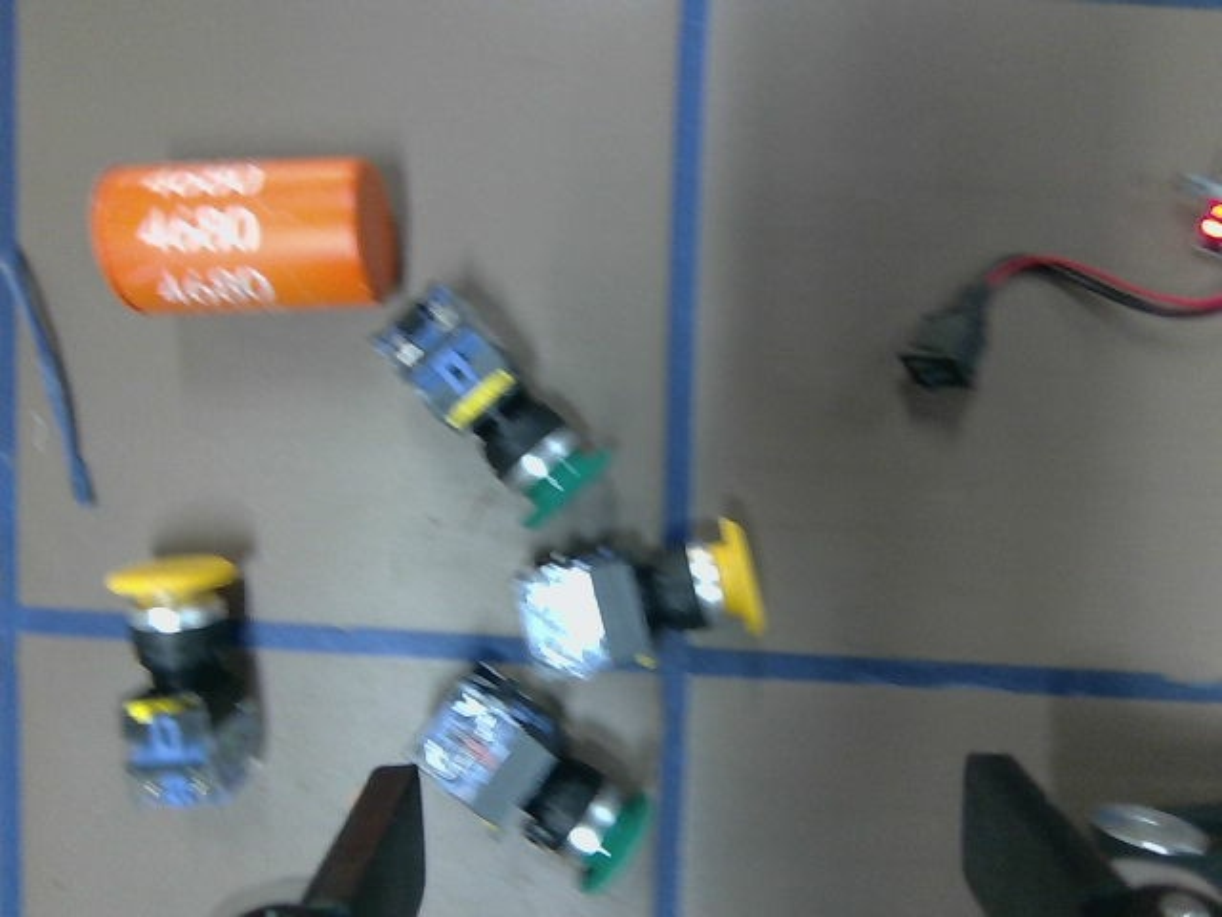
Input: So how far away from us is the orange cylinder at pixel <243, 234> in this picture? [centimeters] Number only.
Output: 26.8
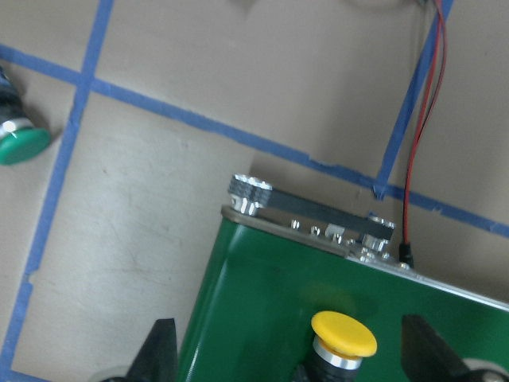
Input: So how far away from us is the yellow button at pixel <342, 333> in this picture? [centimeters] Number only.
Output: 22.1
